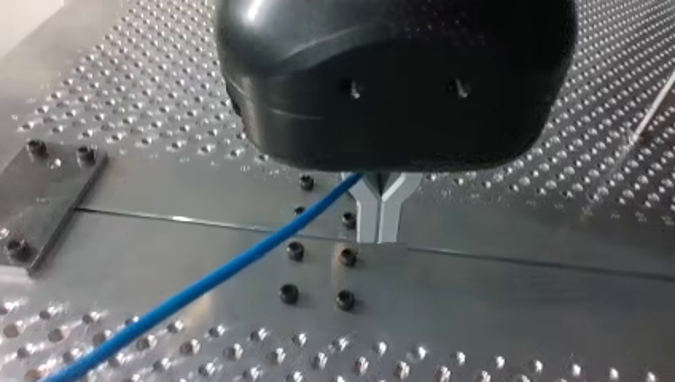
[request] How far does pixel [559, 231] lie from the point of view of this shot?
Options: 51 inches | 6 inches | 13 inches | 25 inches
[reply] 13 inches
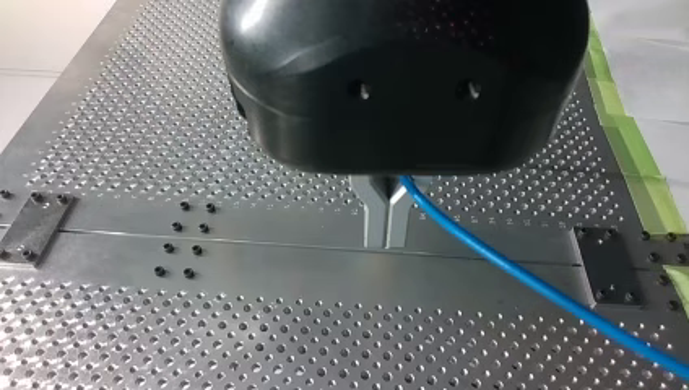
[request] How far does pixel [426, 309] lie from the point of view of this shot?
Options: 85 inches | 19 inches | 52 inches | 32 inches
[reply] 19 inches
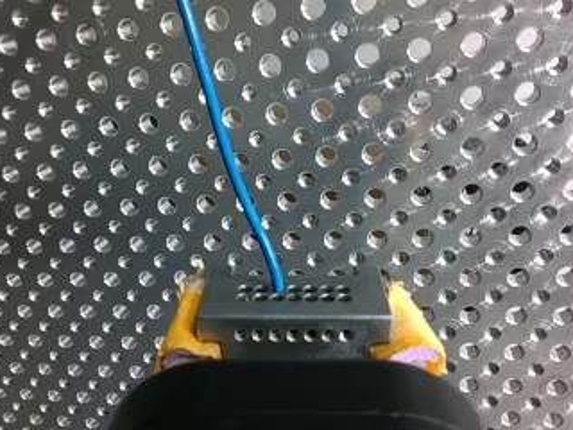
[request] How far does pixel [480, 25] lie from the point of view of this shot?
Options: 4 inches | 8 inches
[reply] 8 inches
